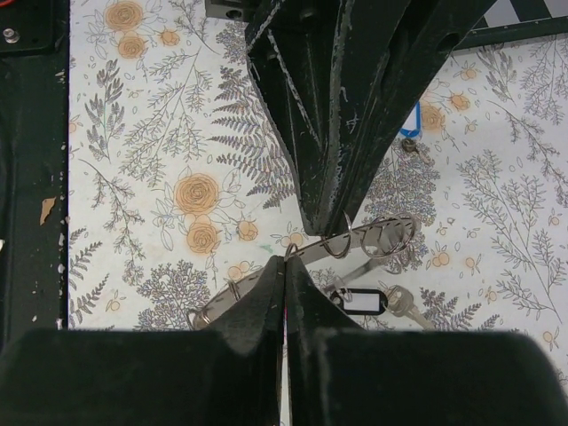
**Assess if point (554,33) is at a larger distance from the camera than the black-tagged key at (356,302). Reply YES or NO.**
YES

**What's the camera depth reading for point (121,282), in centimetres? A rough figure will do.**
32

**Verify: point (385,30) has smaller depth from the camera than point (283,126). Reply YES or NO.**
YES

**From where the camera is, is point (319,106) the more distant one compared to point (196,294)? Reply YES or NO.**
NO

